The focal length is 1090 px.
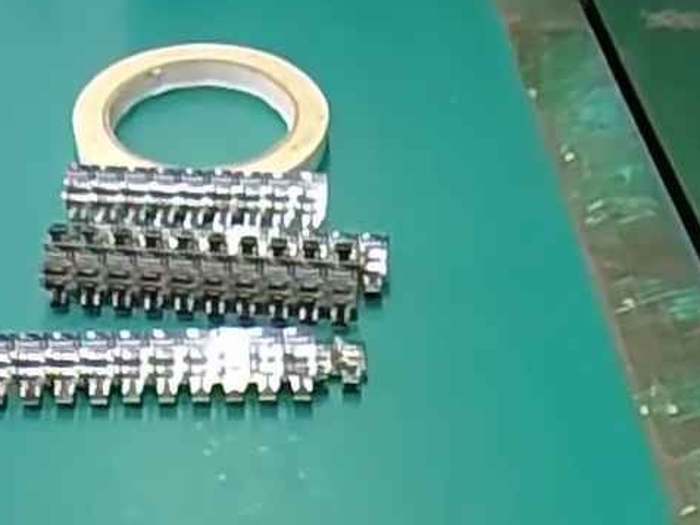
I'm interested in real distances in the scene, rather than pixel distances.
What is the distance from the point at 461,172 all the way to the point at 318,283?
12.4 cm

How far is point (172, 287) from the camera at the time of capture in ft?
1.231

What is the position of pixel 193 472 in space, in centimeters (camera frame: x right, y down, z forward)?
(-4.8, 6.5, 33.3)

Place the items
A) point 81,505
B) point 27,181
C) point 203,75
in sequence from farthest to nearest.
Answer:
point 27,181 > point 203,75 > point 81,505

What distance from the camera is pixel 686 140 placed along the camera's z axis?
477 mm

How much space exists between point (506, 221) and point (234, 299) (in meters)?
0.124

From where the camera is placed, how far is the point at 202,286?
0.374 meters

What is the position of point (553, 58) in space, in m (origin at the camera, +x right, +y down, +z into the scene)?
(0.096, -0.096, 0.528)

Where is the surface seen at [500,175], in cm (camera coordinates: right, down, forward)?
(6.4, -3.7, 47.0)

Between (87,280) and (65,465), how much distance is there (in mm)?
70

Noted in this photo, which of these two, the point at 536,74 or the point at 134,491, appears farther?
the point at 536,74

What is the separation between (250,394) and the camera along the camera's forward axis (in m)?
0.353

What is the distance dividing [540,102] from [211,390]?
22.8cm

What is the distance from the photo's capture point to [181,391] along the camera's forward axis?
35.0 cm

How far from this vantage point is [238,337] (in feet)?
1.159

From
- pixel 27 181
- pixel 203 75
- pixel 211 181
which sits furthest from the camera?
pixel 27 181

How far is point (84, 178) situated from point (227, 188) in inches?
2.14

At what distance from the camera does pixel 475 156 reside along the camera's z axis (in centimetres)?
48.1

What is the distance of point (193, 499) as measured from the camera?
0.325 metres

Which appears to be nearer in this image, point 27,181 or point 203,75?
point 203,75

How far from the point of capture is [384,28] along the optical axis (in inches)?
21.21

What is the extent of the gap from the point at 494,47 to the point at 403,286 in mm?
161

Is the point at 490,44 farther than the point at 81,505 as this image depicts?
Yes
